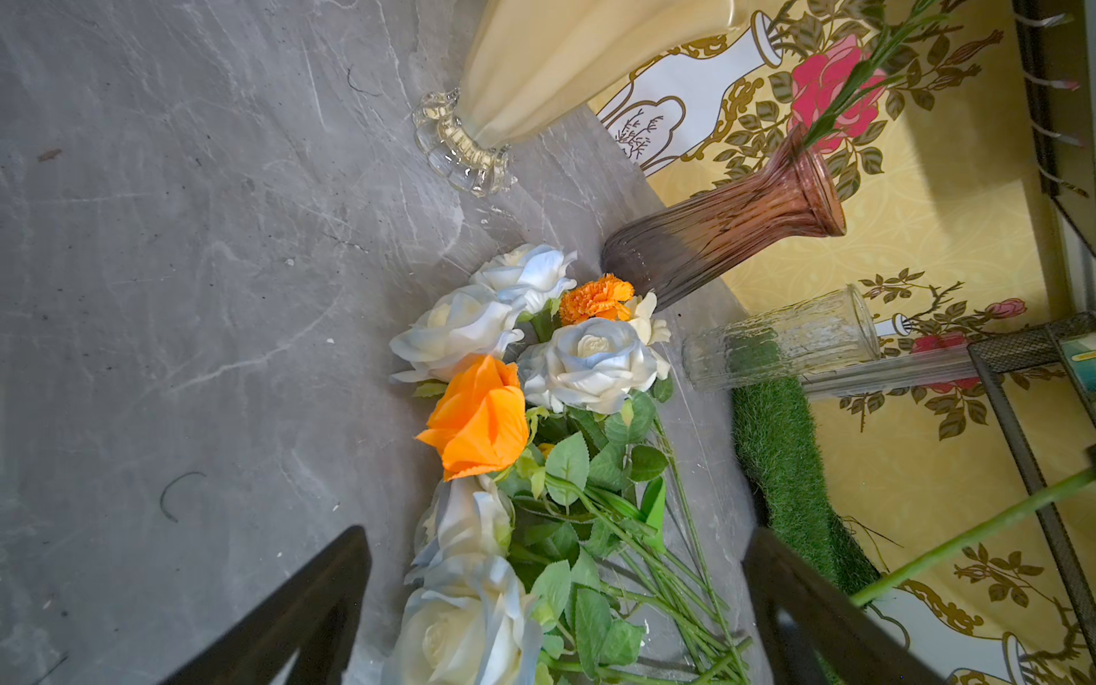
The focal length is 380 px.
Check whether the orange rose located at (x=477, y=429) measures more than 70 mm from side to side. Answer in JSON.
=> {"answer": false}
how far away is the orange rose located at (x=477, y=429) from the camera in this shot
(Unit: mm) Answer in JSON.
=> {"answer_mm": 200}
